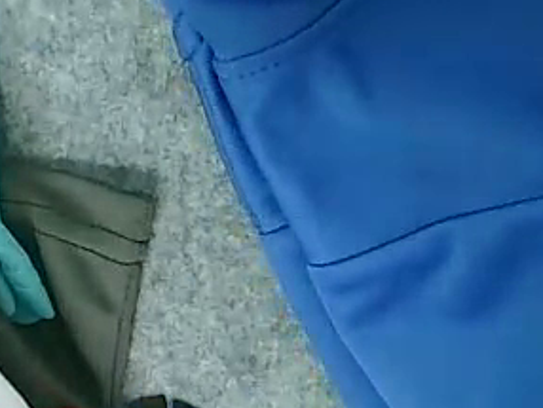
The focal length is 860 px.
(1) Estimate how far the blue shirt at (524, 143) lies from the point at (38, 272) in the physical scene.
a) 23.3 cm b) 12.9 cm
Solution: b
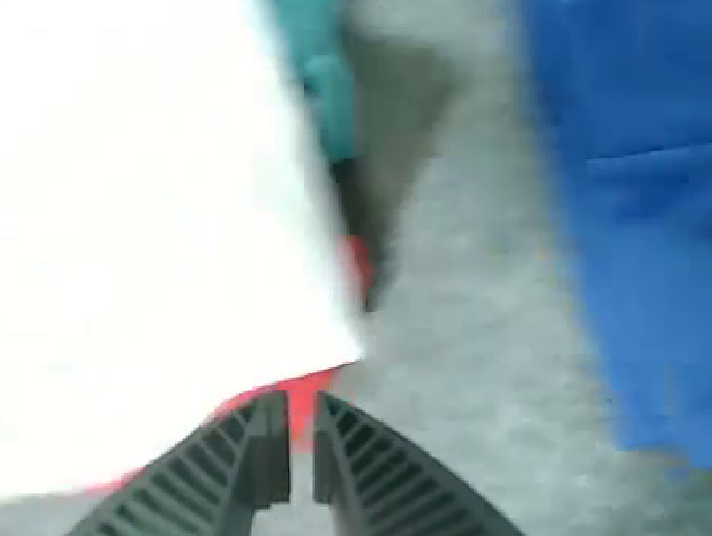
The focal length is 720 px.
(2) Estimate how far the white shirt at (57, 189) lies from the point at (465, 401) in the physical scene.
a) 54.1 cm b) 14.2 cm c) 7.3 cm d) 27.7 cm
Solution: b
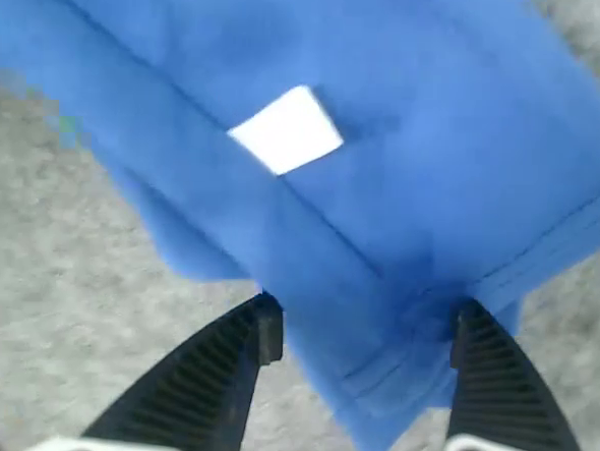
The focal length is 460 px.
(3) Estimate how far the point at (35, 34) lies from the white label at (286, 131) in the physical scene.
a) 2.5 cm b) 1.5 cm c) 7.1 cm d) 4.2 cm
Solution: c
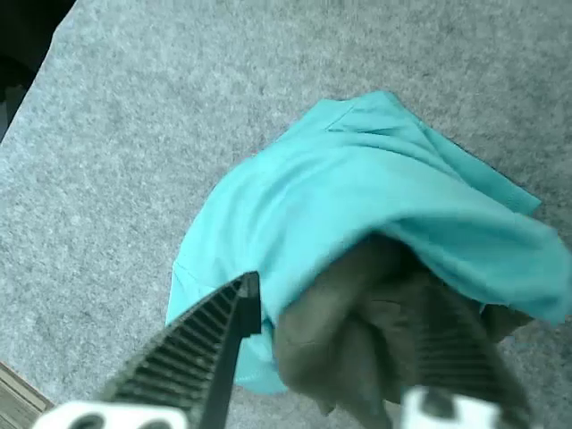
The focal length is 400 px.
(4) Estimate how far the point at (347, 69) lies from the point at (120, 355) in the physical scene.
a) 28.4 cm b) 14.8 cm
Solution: a
